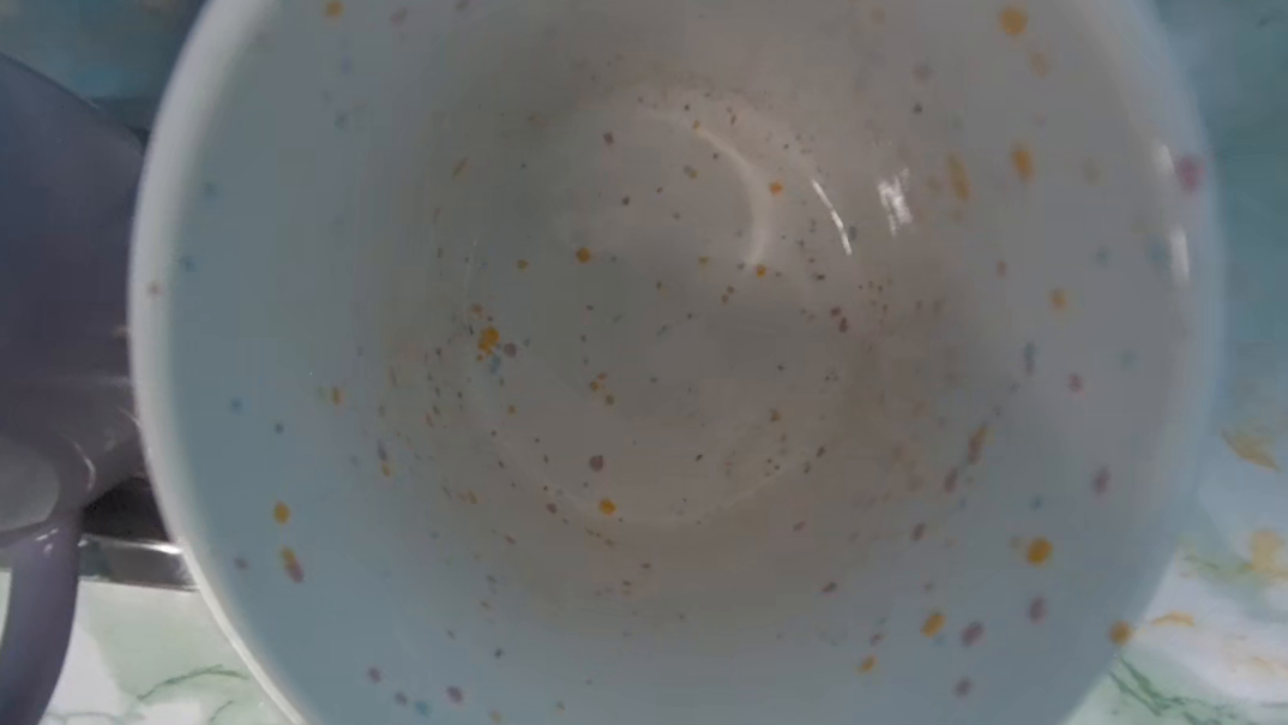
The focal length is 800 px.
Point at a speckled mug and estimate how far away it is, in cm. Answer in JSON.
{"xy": [679, 256], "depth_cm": 14.7}
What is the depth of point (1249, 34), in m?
0.139
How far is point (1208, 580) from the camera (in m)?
0.156
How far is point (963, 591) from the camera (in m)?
0.087
